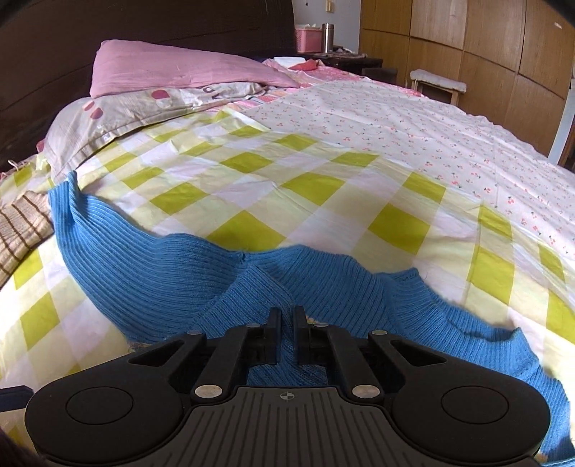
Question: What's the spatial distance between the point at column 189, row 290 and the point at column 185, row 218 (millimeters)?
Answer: 105 millimeters.

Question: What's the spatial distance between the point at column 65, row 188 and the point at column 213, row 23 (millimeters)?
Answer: 921 millimeters.

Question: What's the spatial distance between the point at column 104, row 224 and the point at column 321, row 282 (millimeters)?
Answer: 247 millimeters.

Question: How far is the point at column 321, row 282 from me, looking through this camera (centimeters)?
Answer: 20.1 centimeters.

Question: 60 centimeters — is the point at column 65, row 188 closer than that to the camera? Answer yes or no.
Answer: Yes.

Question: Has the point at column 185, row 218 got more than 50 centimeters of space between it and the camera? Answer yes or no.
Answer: No.

